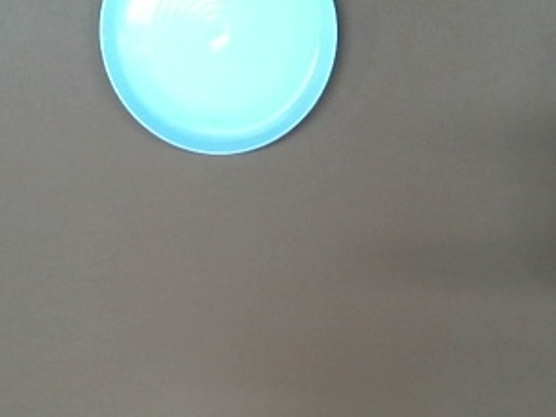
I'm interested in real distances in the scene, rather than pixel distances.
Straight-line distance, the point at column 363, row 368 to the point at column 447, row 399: 8.0 cm.
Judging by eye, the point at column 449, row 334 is 61.2 cm from the camera.
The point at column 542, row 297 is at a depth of 60.1 cm.
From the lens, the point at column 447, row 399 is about 62.5 cm away.
